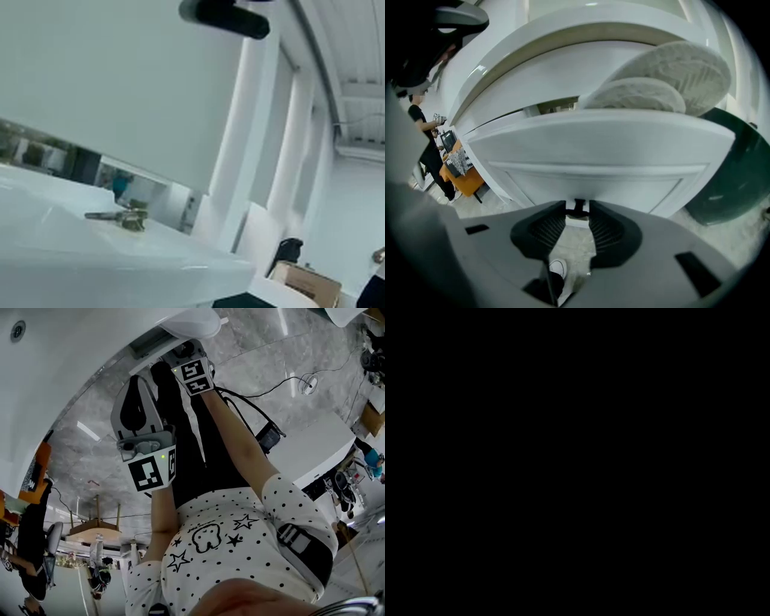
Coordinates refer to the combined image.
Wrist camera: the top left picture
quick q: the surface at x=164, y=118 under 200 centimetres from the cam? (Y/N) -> Y
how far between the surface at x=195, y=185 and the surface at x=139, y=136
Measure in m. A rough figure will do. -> 0.48 metres
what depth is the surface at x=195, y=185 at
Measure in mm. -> 1295 millimetres
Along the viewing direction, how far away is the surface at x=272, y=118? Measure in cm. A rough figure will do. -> 208 centimetres
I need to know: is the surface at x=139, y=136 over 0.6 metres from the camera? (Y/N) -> Y
